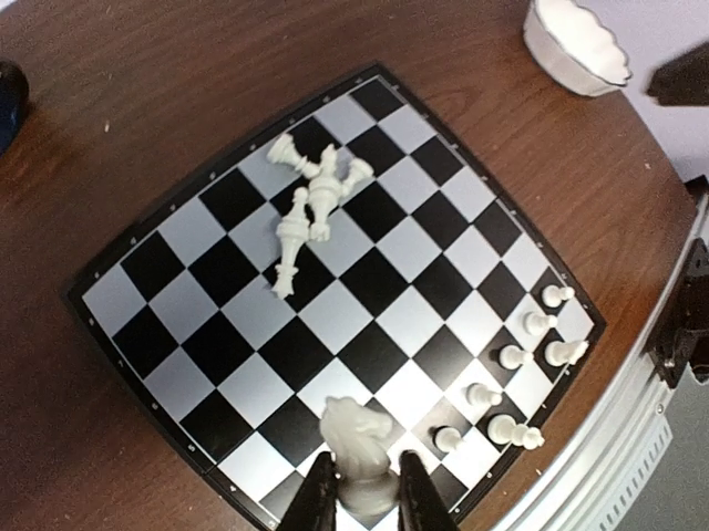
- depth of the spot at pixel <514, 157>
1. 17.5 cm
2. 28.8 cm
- 2.
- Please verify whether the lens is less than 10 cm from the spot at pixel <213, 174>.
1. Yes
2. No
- 2.
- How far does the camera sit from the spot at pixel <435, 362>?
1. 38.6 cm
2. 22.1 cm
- 2.
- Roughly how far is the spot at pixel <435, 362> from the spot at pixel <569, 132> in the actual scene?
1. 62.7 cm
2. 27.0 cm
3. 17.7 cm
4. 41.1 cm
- 2.
